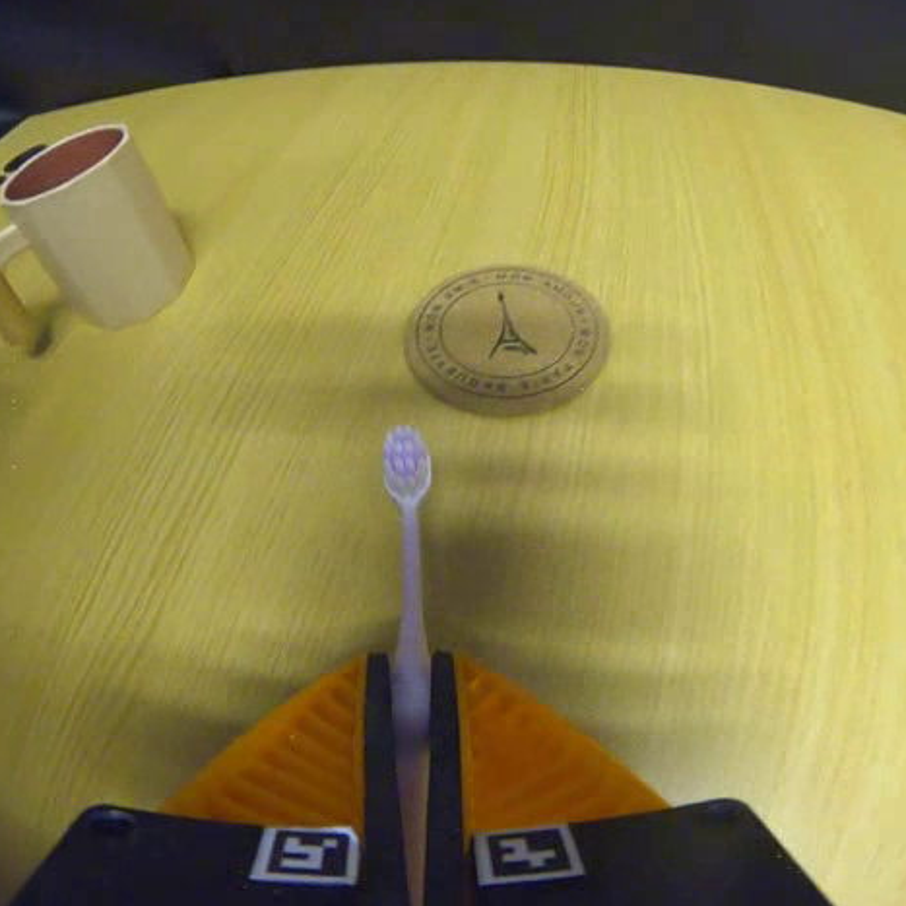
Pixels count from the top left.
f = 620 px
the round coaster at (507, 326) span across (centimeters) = 9.3
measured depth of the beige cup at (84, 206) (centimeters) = 26.5
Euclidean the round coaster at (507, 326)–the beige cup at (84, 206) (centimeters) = 21.4
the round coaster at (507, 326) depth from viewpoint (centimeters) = 28.3
